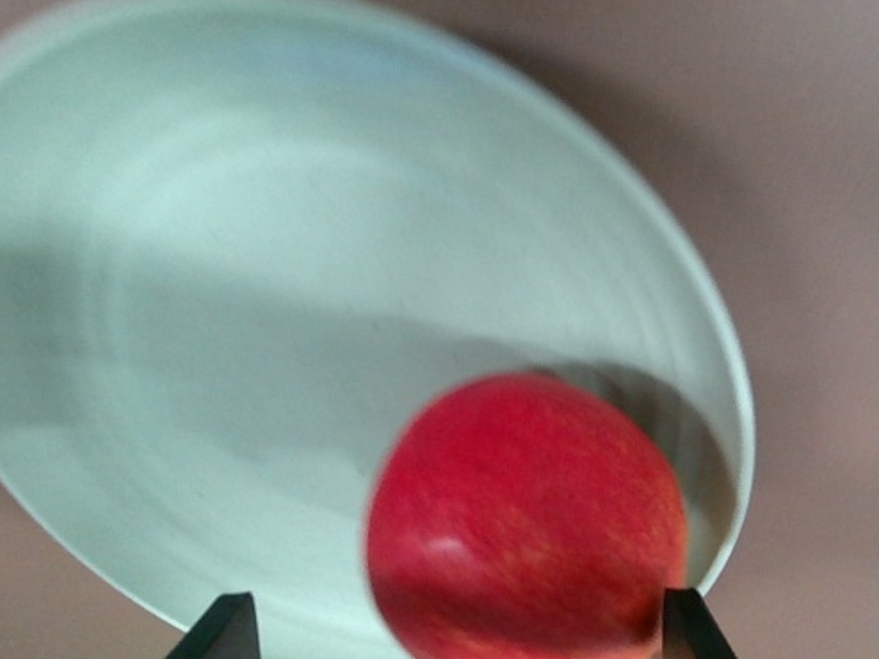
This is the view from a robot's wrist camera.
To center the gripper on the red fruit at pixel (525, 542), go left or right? Right.
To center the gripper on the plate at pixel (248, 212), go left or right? Left.
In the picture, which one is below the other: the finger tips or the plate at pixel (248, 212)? The finger tips.
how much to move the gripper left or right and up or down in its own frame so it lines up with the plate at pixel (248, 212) Left by 54 mm; up by 96 mm.
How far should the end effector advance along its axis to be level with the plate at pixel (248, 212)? 19 mm.
